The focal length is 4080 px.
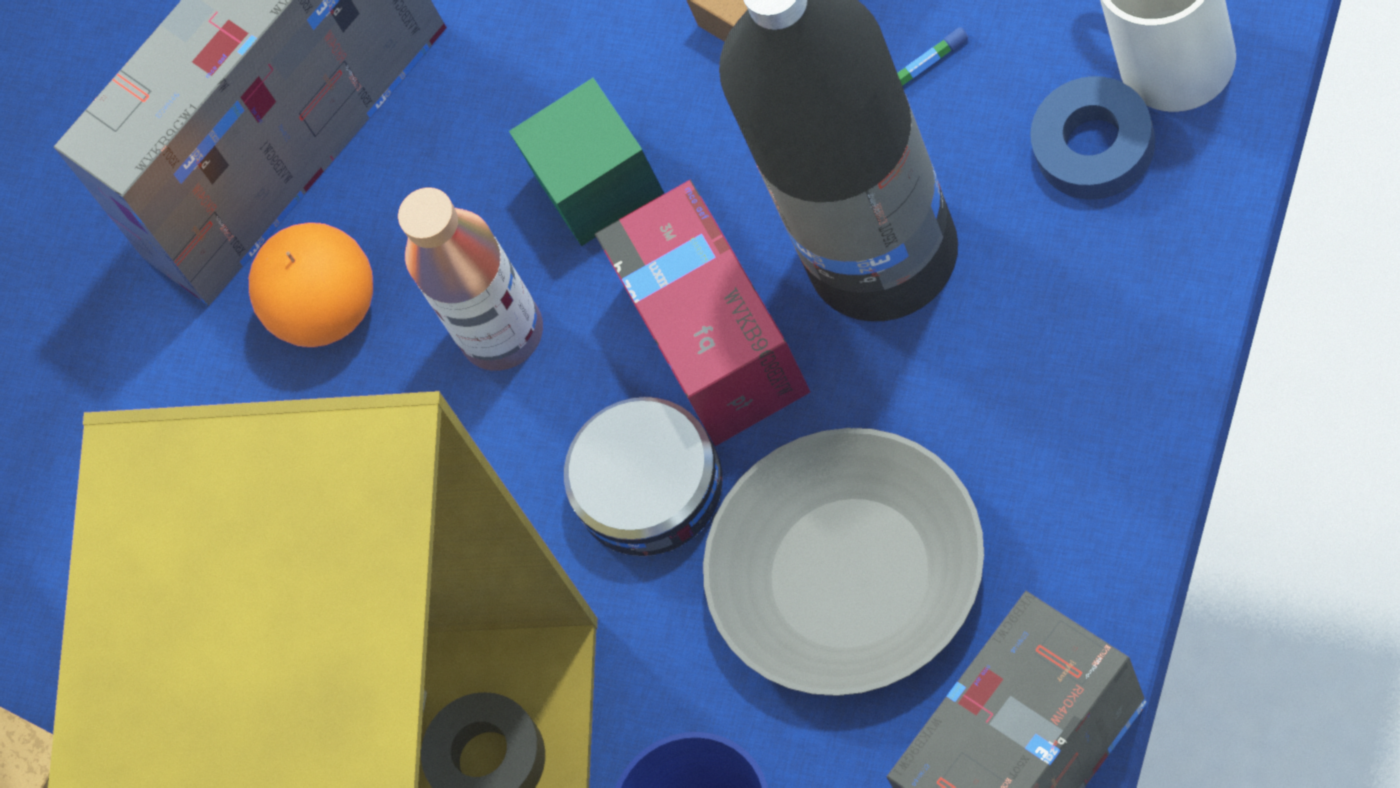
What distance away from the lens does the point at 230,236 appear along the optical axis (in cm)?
238.0

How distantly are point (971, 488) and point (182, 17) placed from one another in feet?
1.702

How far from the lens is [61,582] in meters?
2.353

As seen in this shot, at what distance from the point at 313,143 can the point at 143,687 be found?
20.77 inches

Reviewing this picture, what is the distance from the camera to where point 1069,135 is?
2323 mm

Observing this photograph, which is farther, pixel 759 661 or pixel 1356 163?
pixel 1356 163

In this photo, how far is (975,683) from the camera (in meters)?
2.126

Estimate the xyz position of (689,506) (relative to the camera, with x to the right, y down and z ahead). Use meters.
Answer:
(-0.006, 0.062, 2.248)

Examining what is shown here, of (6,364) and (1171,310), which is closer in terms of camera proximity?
(1171,310)

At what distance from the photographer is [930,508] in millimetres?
2240

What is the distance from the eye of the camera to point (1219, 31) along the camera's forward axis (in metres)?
2.265

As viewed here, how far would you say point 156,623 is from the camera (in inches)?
77.48

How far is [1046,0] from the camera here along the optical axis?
236.2cm

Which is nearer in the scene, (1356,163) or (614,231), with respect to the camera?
(614,231)

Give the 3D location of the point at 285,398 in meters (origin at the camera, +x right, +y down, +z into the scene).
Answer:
(-0.240, 0.003, 2.368)

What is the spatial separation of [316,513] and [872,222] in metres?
0.386

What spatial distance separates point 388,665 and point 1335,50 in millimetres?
1588
